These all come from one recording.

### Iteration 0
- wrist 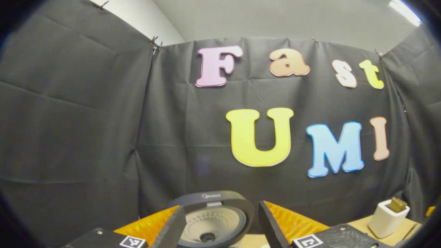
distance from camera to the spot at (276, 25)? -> 193.6 centimeters

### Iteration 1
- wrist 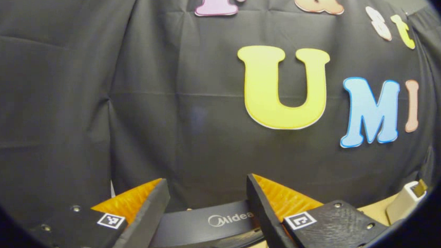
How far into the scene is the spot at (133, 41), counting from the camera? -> 57.9 centimeters
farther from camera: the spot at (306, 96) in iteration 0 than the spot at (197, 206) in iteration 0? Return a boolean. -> true
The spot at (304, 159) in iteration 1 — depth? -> 56.1 centimeters
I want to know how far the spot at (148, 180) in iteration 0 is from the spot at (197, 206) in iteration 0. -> 64.2 centimeters
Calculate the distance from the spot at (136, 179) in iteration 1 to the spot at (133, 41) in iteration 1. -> 69.6 centimeters
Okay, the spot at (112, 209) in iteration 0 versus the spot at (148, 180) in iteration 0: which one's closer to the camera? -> the spot at (112, 209) in iteration 0
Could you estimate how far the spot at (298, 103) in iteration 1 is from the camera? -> 53.8 centimeters
